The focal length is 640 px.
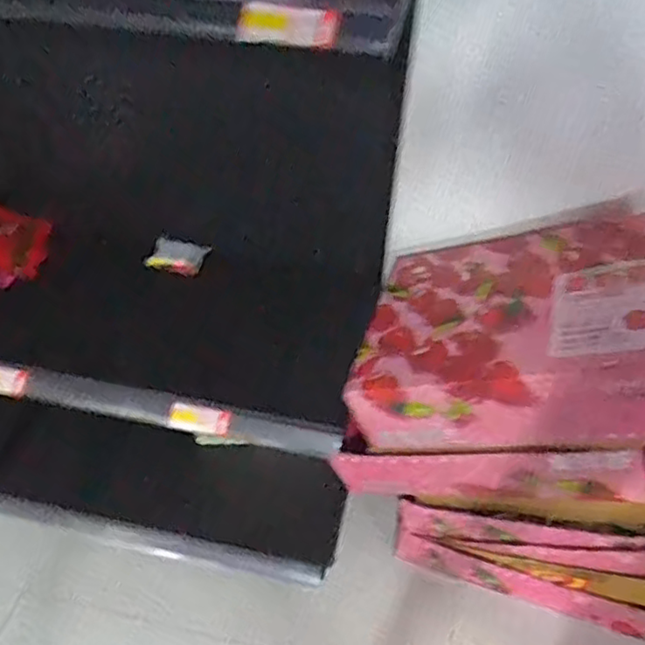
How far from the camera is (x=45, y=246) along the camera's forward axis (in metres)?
1.256

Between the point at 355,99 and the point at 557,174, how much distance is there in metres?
0.353

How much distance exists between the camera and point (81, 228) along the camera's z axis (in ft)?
4.145

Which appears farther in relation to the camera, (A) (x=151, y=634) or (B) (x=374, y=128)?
(A) (x=151, y=634)

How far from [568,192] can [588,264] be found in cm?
22.5

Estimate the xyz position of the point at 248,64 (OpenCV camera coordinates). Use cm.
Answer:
(-11.2, -39.2, 97.3)

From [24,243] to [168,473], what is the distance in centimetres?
61.0

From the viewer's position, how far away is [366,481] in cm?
105.4

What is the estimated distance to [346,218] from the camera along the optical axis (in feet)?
3.876

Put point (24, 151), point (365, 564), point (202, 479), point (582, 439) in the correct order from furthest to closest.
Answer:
point (202, 479)
point (365, 564)
point (24, 151)
point (582, 439)

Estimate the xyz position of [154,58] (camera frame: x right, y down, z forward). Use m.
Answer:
(-0.265, -0.414, 1.009)

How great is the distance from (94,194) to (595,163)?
87.6cm

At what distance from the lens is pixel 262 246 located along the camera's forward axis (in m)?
1.257

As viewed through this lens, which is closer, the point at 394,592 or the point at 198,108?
the point at 198,108

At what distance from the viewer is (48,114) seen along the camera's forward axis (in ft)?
3.650

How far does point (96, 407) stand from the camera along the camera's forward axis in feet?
3.366

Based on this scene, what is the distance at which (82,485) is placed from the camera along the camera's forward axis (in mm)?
1466

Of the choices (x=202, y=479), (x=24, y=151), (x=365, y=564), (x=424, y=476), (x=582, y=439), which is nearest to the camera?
(x=582, y=439)

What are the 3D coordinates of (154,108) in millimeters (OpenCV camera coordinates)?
(-284, -360, 1083)

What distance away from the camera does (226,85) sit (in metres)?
1.021

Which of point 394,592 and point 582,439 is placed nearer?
point 582,439

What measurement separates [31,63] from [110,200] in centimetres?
26.8

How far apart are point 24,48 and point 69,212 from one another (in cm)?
31.0
